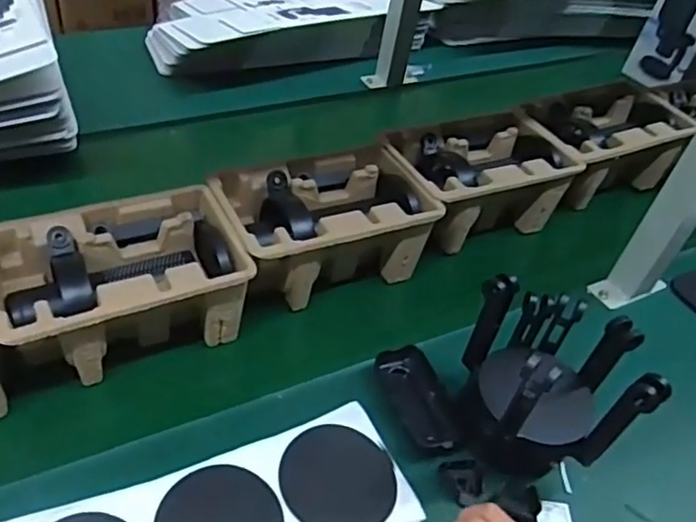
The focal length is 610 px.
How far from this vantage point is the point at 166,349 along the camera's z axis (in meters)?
0.60

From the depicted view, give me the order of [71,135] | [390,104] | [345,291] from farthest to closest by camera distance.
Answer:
1. [390,104]
2. [71,135]
3. [345,291]

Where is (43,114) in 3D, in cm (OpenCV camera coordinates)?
(-39.2, -18.9, 76.3)

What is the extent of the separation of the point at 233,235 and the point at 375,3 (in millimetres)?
754

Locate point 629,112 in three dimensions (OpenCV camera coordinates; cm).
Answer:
(41.0, -21.8, 93.9)

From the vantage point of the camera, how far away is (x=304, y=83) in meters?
1.10

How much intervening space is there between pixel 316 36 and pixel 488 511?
34.45 inches

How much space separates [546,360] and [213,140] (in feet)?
2.52

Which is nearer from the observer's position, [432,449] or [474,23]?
[432,449]

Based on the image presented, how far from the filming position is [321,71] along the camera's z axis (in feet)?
3.66

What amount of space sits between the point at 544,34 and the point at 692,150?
0.74 m

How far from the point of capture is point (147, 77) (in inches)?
39.49

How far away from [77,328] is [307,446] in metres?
0.22

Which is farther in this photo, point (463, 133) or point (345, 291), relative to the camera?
point (463, 133)

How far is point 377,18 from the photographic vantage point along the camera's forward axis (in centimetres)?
112.7

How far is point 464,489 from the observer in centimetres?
53.2

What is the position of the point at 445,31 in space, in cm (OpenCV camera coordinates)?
(19.0, -45.4, 123.7)

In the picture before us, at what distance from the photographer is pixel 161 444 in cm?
50.6

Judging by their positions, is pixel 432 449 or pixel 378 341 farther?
pixel 378 341

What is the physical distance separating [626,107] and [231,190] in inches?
24.33

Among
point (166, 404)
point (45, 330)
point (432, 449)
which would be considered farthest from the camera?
point (166, 404)

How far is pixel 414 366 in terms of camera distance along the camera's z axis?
2.009 feet

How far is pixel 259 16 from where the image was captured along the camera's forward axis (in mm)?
1054
